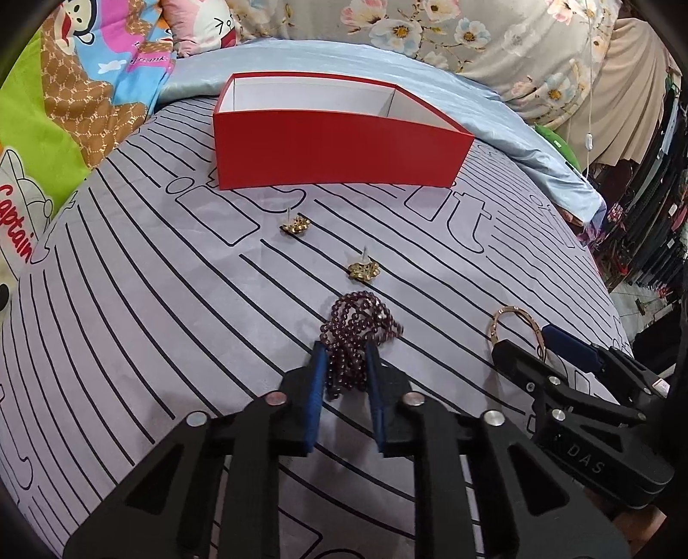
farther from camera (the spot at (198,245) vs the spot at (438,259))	the spot at (438,259)
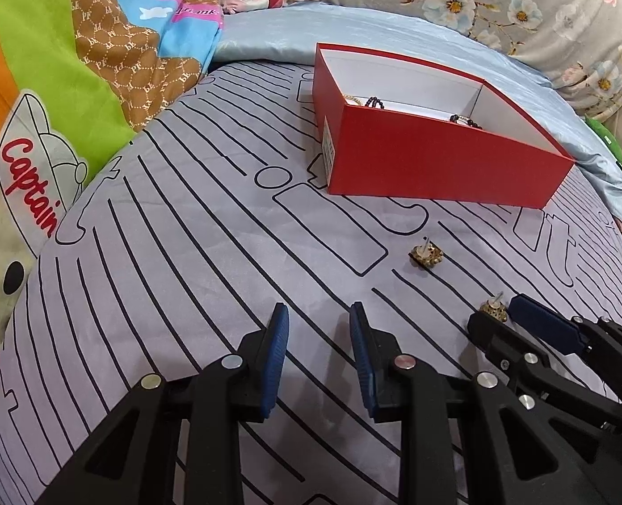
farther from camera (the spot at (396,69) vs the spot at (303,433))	the spot at (396,69)
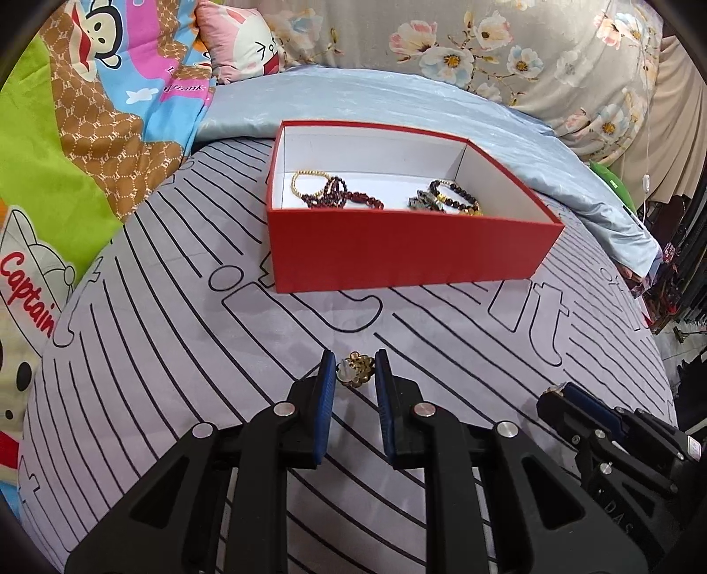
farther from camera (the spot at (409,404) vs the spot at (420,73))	the spot at (420,73)
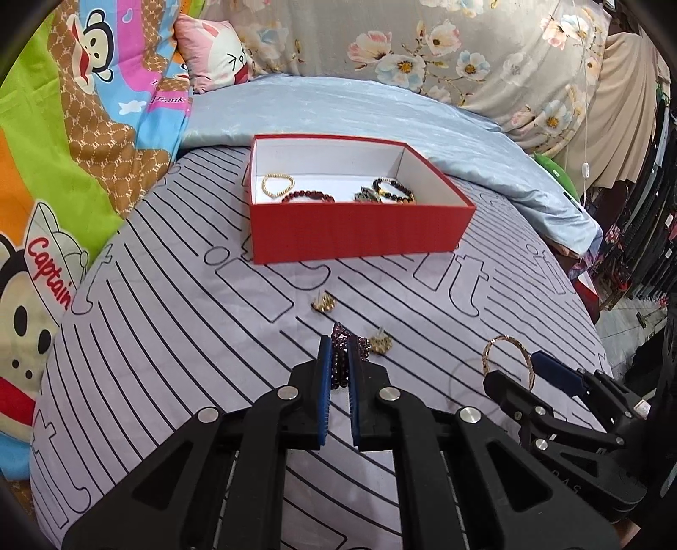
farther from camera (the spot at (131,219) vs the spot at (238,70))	the spot at (238,70)
